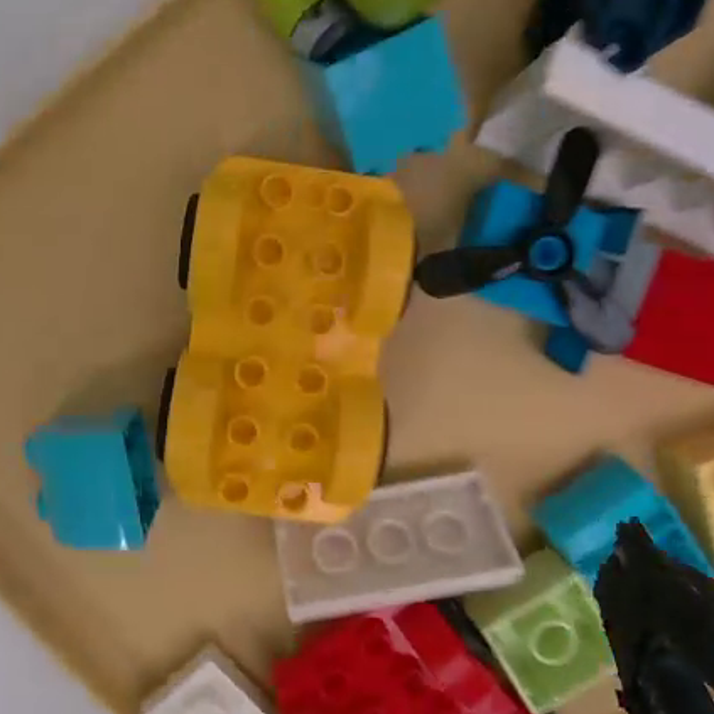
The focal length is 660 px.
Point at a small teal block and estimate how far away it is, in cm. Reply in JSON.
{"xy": [95, 481], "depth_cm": 17.8}
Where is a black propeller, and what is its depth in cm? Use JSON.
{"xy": [547, 250], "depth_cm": 17.6}
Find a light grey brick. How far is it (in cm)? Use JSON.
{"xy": [400, 547], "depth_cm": 19.1}
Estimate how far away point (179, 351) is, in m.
0.202
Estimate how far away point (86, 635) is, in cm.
21.0
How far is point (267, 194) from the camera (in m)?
0.165
